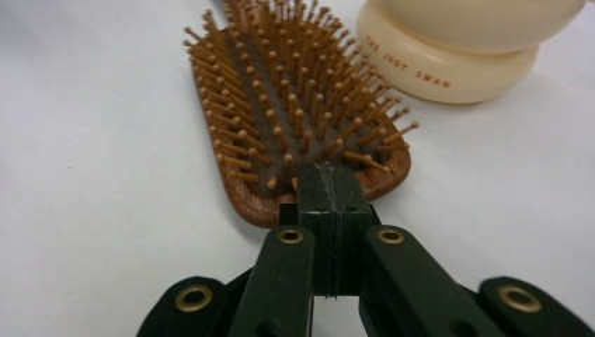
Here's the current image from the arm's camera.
**Question:** How far are point (x=30, y=40) and the cream holder located at (x=463, y=48) from each other, in mm?
**Answer:** approx. 248 mm

**Question:** closer one? the cream holder located at (x=463, y=48) / point (x=103, y=295)
**Answer:** point (x=103, y=295)

**Question:** Of the two, point (x=30, y=40) and point (x=489, y=266), which one is farther back?
**Answer:** point (x=30, y=40)

